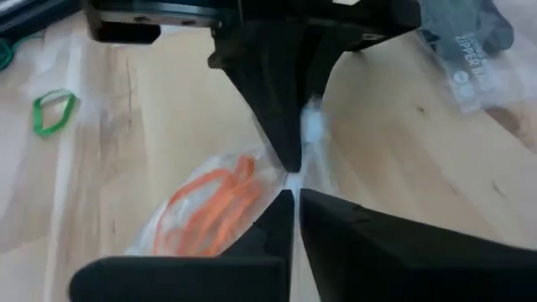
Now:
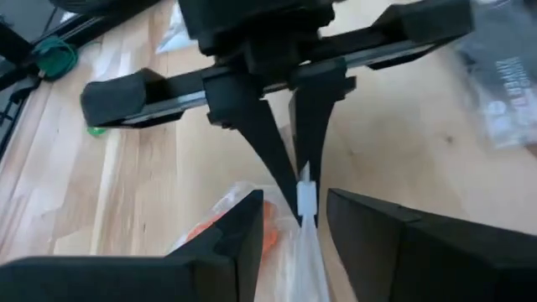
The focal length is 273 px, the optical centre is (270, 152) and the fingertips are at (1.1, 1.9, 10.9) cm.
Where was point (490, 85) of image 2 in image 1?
[453, 57]
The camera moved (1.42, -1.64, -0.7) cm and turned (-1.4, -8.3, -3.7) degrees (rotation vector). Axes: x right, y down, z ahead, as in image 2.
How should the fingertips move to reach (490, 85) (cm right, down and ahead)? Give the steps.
In image 1: (453, 57)
Lens distortion: small
Corrected for the turn = (453, 57) rotated by (1.4, 8.3, 3.7) degrees = (526, 52)
Disparity in x = 526 - 490 = 36 px
Pixels from centre = 526 - 270 = 256 px
Depth = (focal length · move right - pixels from centre · move ahead) / disparity = (273 · 1.42 - 256 · (-0.7)) / 36 = (387.66 - (-179.2)) / 36 = 566.86 / 36 = 15.7 cm
Right of the camera ≈ 12.8 cm
Down from the camera ≈ -4.0 cm
From the fingertips = (right, down, depth) - fingertips = (12.8, -4.0, 15.7) - (1.1, 1.9, 10.9) = (11.7, -5.9, 4.8) cm
Is that point where the fingertips would close? no
